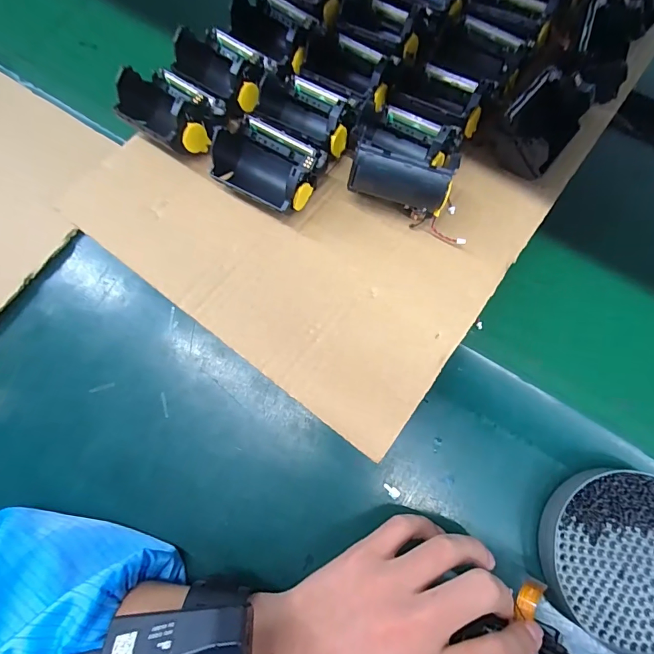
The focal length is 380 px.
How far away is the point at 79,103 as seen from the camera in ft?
1.198

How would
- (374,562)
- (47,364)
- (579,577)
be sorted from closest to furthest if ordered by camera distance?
(374,562)
(579,577)
(47,364)

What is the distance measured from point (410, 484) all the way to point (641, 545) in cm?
15.8

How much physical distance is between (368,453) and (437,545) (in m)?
0.068

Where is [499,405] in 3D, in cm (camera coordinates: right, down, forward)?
(13.4, 6.1, 29.7)

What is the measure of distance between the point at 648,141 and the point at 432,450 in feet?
1.236

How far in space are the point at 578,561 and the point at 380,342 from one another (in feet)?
0.659

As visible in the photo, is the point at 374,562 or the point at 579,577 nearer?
the point at 374,562

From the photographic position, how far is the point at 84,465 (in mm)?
287

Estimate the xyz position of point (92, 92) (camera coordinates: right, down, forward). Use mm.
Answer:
(-227, -227, 372)

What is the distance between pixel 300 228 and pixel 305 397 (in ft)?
0.405

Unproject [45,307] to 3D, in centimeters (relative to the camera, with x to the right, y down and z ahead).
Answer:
(-23.2, -1.6, 31.7)

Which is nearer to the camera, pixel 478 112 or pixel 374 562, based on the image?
pixel 374 562

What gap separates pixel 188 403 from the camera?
29.7 cm

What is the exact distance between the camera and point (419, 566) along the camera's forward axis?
8.84 inches

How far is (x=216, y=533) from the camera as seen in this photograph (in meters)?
0.277

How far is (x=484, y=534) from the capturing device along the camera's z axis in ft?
0.902

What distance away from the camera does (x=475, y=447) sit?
29.2 centimetres

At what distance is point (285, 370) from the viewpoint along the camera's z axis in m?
0.249

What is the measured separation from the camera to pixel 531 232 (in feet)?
0.956

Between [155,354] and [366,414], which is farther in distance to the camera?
[155,354]

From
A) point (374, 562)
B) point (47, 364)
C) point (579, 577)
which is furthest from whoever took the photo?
point (47, 364)

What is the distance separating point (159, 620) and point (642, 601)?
11.85 inches
